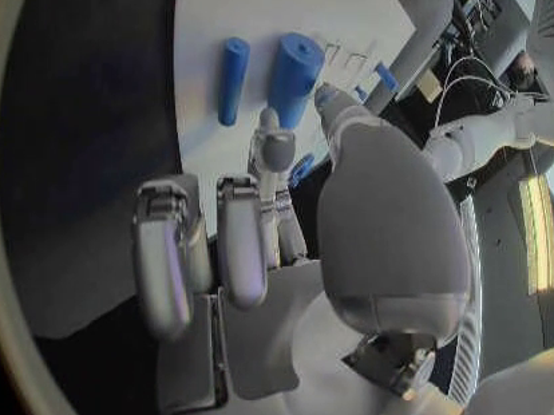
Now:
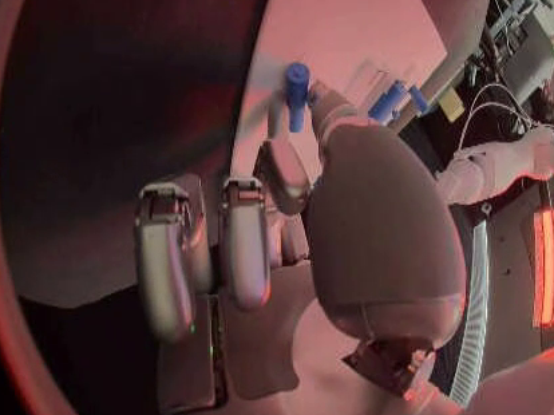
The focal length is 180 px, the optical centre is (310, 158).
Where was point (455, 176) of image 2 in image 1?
[432, 154]
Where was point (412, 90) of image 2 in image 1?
[379, 69]
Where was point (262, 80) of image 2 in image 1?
[193, 66]
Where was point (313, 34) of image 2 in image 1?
[240, 8]
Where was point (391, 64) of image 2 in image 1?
[347, 38]
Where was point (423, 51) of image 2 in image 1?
[385, 24]
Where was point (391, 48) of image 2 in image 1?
[343, 20]
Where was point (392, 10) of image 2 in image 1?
out of view
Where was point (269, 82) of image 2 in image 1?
[201, 67]
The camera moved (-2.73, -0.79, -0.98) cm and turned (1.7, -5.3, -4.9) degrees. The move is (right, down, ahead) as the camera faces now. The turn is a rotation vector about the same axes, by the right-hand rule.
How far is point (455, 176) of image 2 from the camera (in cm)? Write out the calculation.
In image 1: (432, 154)
Lens distortion: too large to triangulate
Estimated depth ~ 34.0 cm
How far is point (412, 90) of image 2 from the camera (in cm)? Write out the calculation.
In image 1: (379, 69)
Lens distortion: too large to triangulate
Estimated depth ~ 26.3 cm
